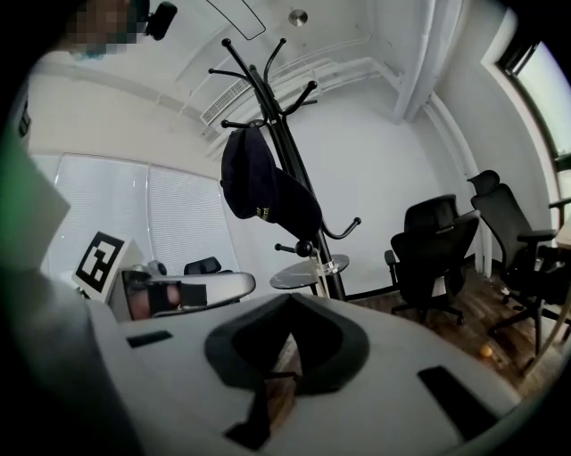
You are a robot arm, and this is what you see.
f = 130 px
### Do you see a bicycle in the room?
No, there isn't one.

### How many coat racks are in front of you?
One.

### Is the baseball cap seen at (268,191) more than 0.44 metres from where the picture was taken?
no

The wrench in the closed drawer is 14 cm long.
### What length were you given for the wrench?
The wrench is 14 cm long.

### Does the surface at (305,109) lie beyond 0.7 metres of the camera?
yes

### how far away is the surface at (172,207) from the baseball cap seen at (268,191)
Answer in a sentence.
The direct distance between the baseball cap seen at (268,191) and the surface at (172,207) works out to 1.77 metres.

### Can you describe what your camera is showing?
It shows an office-like room with a dark cap hanging on a black coat rack, black office chairs to the right, and a white device with a black-and-white marker on the left.

